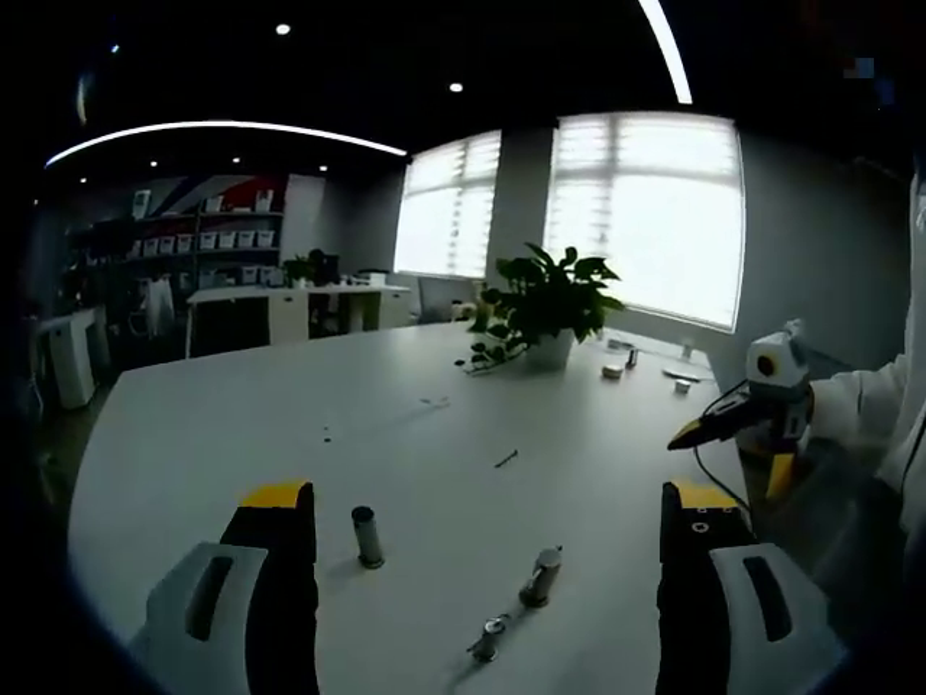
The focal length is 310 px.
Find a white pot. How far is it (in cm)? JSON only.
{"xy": [547, 355], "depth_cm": 87.4}
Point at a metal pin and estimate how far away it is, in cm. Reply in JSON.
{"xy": [365, 520], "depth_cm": 20.3}
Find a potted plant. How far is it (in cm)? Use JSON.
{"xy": [554, 304], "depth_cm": 82.1}
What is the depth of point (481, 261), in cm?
320.3
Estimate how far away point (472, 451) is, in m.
0.43
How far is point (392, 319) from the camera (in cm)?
320.1
